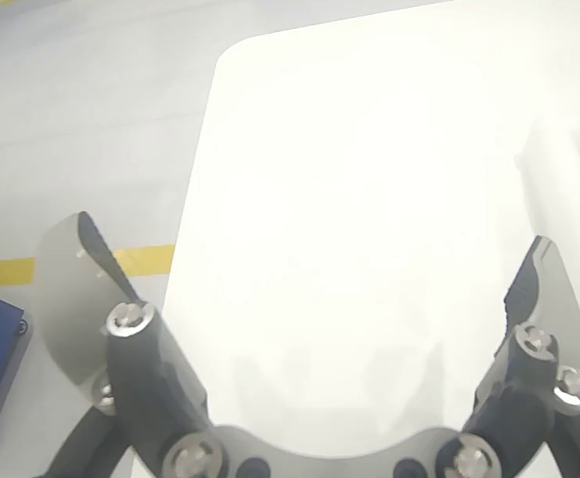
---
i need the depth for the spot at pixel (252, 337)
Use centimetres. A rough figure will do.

28 cm.

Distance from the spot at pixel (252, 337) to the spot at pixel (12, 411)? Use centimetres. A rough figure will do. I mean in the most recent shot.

117 cm.

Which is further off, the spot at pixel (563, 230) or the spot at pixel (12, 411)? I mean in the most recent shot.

The spot at pixel (12, 411).

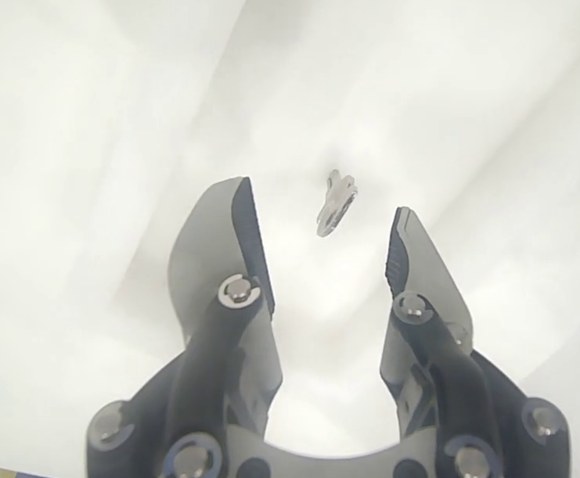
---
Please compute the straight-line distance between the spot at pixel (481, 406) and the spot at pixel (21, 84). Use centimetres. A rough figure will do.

20 cm.

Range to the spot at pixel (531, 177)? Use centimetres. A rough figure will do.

18 cm.

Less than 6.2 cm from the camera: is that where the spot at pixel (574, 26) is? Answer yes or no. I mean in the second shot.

No.

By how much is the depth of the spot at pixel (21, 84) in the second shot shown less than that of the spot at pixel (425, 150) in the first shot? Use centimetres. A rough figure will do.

16 cm.

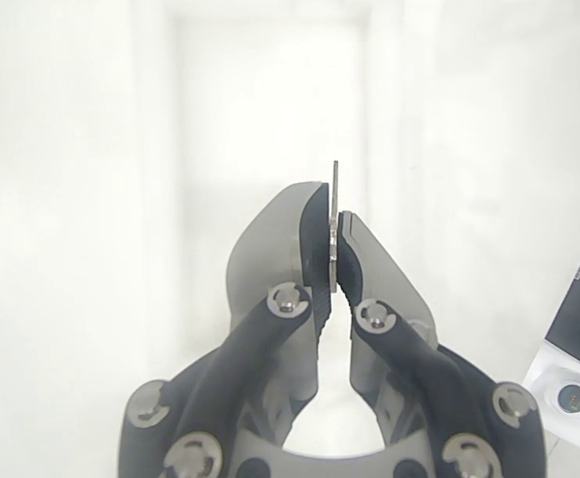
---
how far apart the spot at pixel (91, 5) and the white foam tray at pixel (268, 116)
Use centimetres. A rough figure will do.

14 cm.

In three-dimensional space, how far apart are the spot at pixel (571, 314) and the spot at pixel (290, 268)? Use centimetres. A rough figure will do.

77 cm.

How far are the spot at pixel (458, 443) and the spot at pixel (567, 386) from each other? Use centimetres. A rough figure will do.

70 cm.

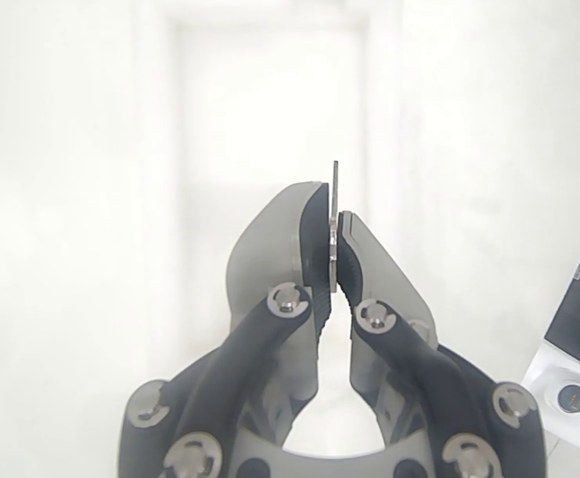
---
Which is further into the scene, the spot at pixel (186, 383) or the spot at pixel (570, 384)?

The spot at pixel (570, 384).

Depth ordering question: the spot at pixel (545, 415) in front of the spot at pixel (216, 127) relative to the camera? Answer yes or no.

No.

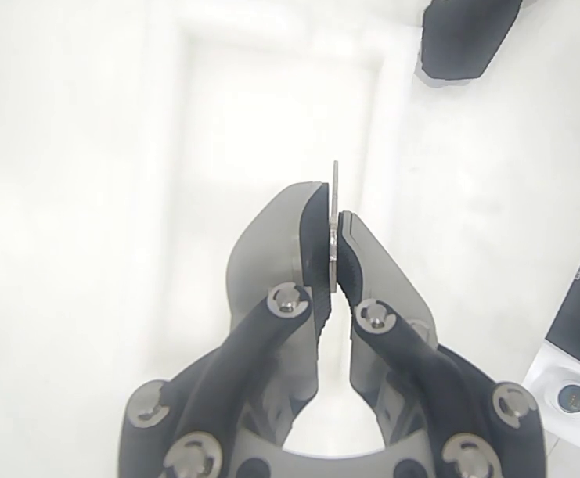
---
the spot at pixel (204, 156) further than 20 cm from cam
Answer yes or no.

Yes.

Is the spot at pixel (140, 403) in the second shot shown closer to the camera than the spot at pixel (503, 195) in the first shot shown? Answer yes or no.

Yes.

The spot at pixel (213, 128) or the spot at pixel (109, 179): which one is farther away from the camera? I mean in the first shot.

The spot at pixel (109, 179).

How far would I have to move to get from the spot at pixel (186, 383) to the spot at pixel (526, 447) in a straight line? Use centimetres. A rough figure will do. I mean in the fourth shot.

7 cm.

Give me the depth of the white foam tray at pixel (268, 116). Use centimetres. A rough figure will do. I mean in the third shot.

26 cm.

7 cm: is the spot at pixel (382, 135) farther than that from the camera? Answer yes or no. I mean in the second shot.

Yes.

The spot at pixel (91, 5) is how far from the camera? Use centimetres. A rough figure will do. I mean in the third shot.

26 cm.

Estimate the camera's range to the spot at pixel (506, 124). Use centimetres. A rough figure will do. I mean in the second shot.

17 cm.

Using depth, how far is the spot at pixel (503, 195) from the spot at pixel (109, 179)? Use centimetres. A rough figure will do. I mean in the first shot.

145 cm.

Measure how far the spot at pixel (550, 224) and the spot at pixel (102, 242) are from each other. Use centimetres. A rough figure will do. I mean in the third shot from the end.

33 cm.

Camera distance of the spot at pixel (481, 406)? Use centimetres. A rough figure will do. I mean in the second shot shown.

7 cm.

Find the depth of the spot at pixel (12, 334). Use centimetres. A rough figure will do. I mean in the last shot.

29 cm.

